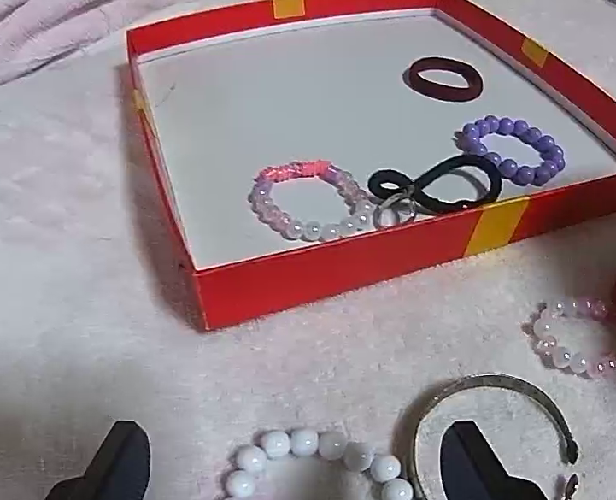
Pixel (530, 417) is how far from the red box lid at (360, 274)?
approximately 8.4 cm
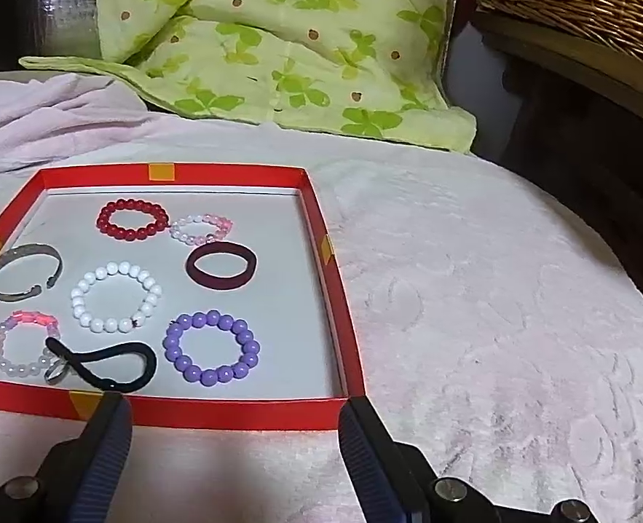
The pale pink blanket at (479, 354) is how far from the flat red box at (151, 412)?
approximately 23.1 cm
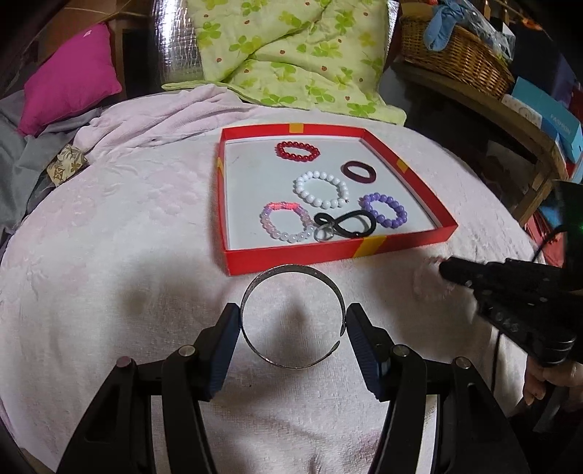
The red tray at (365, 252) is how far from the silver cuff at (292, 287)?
approximately 7.6 cm
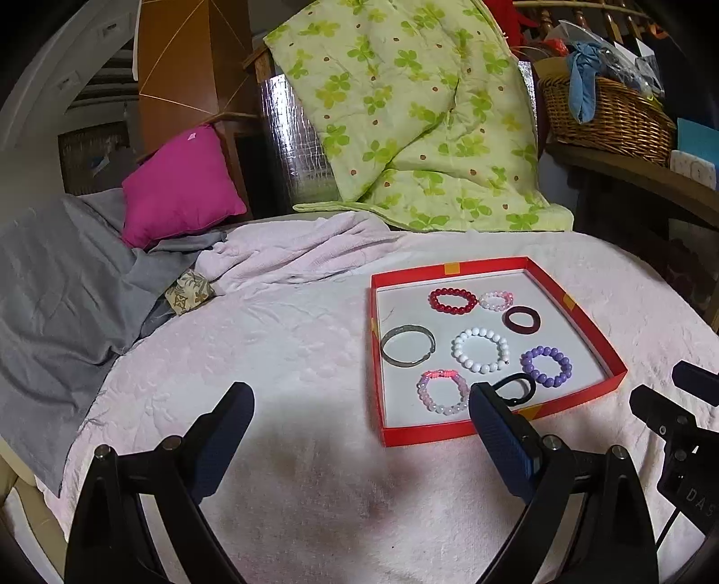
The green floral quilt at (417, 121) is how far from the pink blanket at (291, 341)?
approximately 77.4 cm
